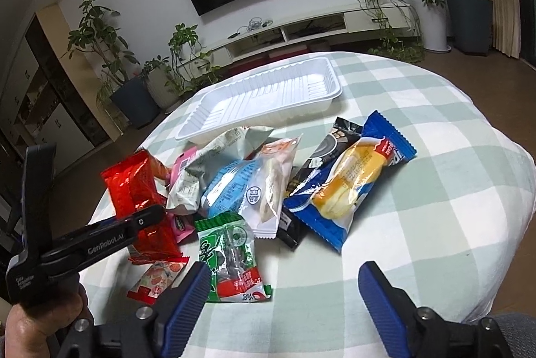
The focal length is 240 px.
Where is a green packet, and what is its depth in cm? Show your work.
Position in the image: (229, 255)
Edge pixels: (222, 213), (239, 302)
Size in pixels = √((239 − 222)² + (302 − 213)²) = 91 px
Real size ≈ 7.6 cm
Distance = focal length × real size ÷ size in pixels = 240 × 7.6 ÷ 91 = 20.0 cm
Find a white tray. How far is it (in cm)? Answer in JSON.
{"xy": [259, 101], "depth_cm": 41.9}
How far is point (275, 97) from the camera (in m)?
0.411
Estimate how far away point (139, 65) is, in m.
1.932
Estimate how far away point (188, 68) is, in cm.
185.6
